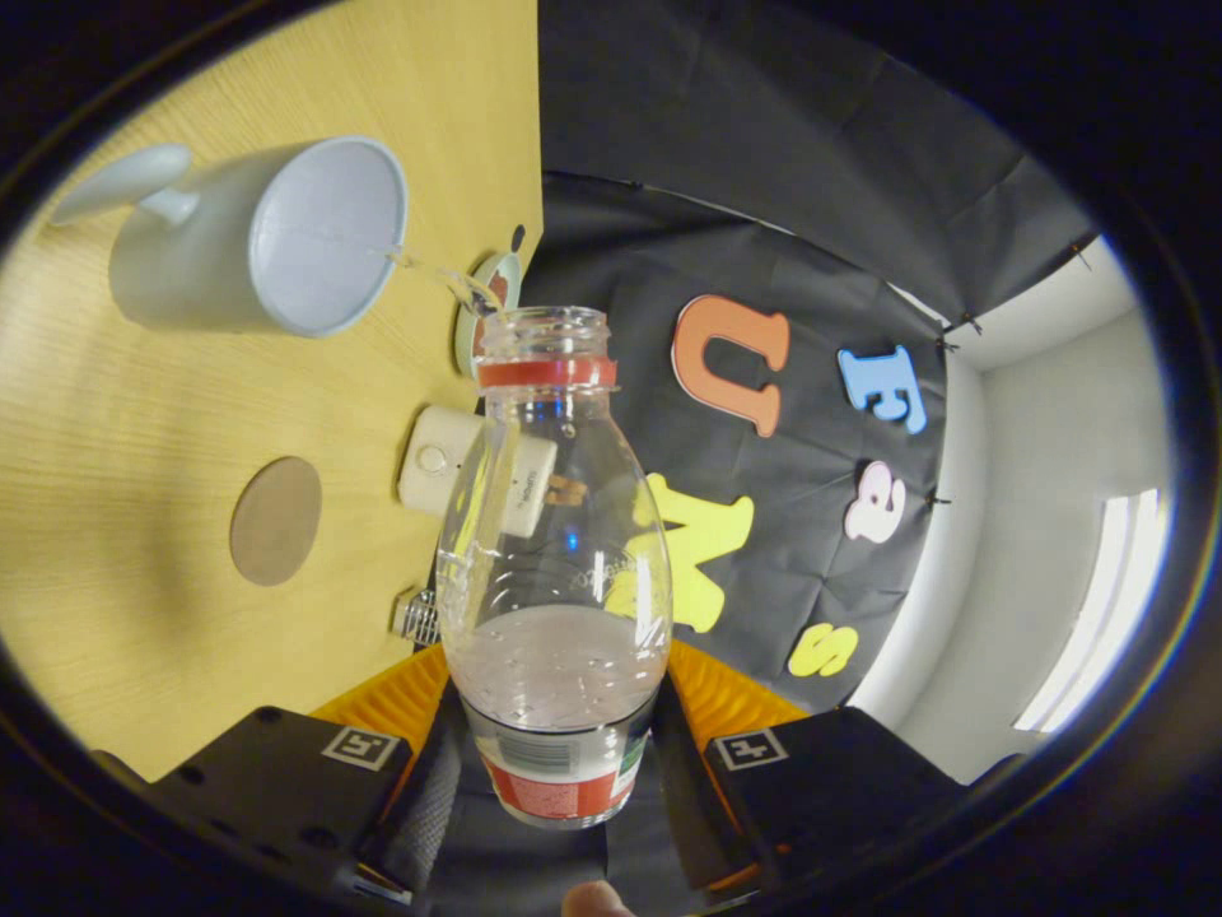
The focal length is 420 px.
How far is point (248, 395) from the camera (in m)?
0.206
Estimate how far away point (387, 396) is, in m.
0.386
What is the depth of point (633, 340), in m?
0.830
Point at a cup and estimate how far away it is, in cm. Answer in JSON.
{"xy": [256, 240], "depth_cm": 7.0}
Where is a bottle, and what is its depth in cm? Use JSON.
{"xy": [550, 568], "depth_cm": 9.3}
